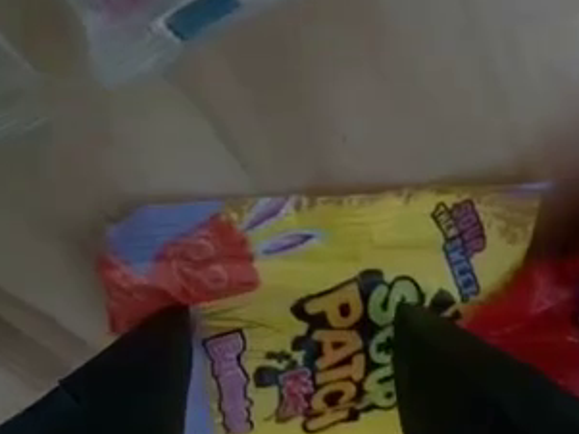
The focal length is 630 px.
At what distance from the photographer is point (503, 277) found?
0.120 metres

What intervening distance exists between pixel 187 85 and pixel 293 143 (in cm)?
1.9

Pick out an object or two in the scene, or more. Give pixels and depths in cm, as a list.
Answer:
- yellow packet (335, 360): 11.5 cm

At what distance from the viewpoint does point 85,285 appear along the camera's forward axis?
0.095m

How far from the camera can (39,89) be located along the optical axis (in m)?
0.078

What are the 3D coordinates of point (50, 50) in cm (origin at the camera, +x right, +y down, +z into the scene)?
(-3.0, -2.1, 7.6)

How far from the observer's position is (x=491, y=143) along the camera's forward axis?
4.21 inches

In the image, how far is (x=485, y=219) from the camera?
0.112m

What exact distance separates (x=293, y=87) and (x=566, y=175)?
5.6cm

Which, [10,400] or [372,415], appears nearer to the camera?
[10,400]

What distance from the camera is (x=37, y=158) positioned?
0.083m

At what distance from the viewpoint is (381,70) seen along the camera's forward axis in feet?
0.305

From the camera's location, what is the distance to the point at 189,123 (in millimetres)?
87

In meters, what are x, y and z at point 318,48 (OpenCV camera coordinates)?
(0.004, -0.023, 0.088)

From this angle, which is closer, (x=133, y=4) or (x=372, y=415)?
(x=133, y=4)

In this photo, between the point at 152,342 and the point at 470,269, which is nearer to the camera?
the point at 152,342

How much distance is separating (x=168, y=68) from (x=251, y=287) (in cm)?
3.8

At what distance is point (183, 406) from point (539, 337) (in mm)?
67
